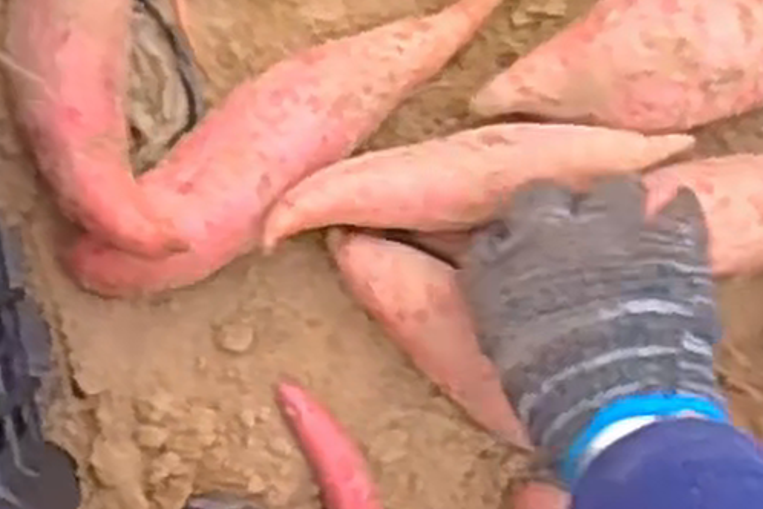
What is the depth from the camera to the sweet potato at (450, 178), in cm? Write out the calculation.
Opposite edges: (260, 237), (693, 137)
True size parallel to the image plane: about 20.1 cm
Size in pixels = sqrt((693 - 260)^2 + (237 - 137)^2) = 444 px
Focal length: about 1230 px
Depth = focal length * true size / size in pixels = 1230 * 20.1 / 444 = 55.7 cm
